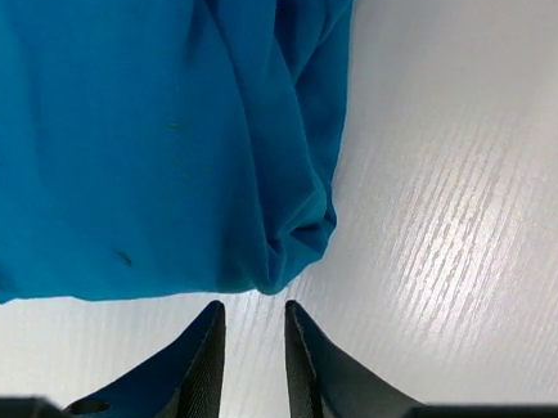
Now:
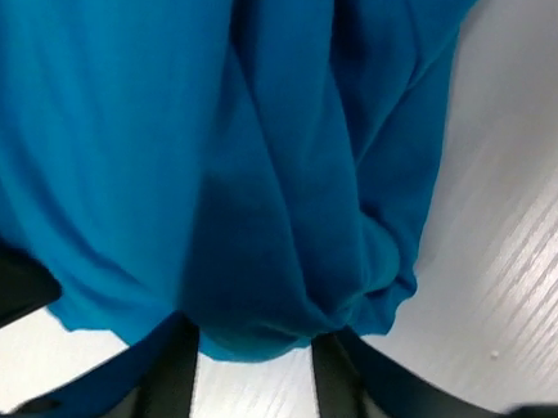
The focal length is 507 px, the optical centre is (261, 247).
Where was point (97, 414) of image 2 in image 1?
on the gripper
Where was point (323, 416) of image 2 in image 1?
on the gripper
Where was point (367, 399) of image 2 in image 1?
on the gripper
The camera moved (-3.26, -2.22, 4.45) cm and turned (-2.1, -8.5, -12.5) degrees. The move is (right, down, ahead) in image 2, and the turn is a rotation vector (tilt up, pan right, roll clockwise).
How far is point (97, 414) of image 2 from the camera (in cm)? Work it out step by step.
Match in image 1: it moves with the camera, so can't triangulate
Estimated depth ≈ 7.0 cm
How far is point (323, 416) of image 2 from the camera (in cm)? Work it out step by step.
Match in image 1: it moves with the camera, so can't triangulate
Estimated depth ≈ 12.1 cm
